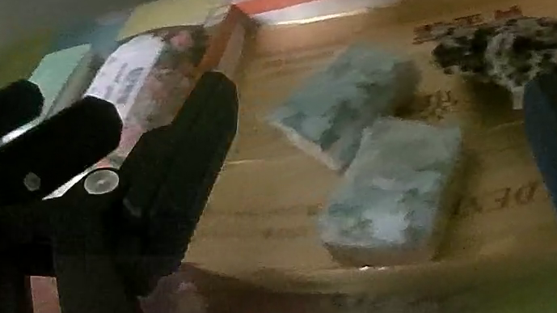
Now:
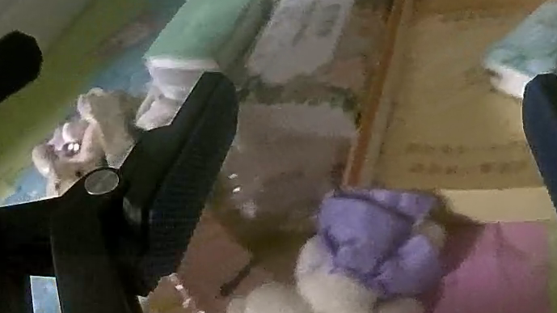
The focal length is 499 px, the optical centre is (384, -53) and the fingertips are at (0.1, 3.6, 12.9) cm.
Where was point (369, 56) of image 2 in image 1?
[156, 120]
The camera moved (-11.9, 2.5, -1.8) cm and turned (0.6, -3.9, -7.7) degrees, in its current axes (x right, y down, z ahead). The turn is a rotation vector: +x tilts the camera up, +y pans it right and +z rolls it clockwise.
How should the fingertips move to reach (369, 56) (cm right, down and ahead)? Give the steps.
Match in image 1: (156, 120)
Lens distortion: too large to triangulate
Depth by eye ≈ 29.0 cm
Right of the camera = (x - centre x) × depth / focal length = (369 - 384) × 29.0 / 499 = -0.9 cm
Down from the camera = (y - centre y) × depth / focal length = (56 - (-53)) × 29.0 / 499 = 6.3 cm
Offset = (right, down, depth) - fingertips = (-0.9, 6.3, 29.0) - (0.1, 3.6, 12.9) = (-1.0, 2.7, 16.1) cm
Between the fingers? no
